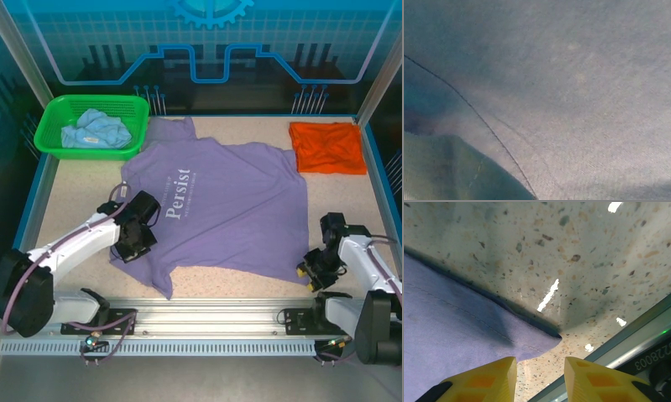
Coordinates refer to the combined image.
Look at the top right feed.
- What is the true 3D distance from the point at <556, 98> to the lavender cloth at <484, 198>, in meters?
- That's roughly 0.050 m.
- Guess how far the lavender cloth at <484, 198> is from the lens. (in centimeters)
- I'd estimate 9.6 cm.
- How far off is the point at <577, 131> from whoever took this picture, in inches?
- 5.5 in from the camera.
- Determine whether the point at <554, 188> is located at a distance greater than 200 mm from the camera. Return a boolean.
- false
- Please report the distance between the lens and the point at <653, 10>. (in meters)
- Around 0.129 m.
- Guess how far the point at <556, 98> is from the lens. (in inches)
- The depth is 5.2 in.
